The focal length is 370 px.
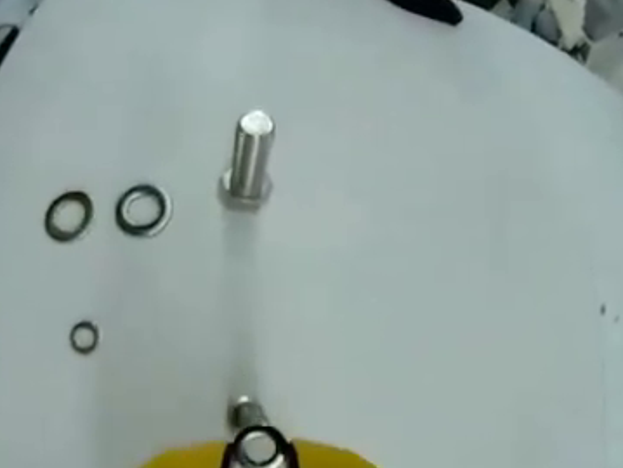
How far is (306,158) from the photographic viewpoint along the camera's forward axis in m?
0.250

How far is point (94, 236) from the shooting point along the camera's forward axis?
192 millimetres

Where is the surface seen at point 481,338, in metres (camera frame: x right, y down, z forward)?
(0.121, 0.068, 0.230)

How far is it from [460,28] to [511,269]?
13.33 inches

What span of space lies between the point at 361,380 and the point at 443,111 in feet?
0.806

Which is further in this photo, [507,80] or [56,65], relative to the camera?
[507,80]

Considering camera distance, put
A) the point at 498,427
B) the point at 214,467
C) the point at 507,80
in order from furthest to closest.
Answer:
the point at 507,80
the point at 498,427
the point at 214,467

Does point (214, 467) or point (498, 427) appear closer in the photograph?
point (214, 467)

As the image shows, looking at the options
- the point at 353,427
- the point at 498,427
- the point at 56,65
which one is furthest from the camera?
the point at 56,65

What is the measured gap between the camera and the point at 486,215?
27.5 centimetres

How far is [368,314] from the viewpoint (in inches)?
8.50

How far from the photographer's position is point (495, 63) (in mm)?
395

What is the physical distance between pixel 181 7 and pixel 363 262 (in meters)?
0.296

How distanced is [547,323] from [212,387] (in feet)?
0.860

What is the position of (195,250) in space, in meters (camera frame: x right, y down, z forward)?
(-0.067, 0.009, 0.205)

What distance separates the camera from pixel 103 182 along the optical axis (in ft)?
0.680

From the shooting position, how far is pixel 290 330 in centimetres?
20.0

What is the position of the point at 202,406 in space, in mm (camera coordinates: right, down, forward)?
(-55, 90, 171)

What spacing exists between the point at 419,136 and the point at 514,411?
0.224m

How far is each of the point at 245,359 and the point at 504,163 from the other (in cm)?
28.4

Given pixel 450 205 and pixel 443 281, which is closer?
pixel 443 281

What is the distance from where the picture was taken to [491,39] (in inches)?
16.90

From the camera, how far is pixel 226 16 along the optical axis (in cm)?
30.3
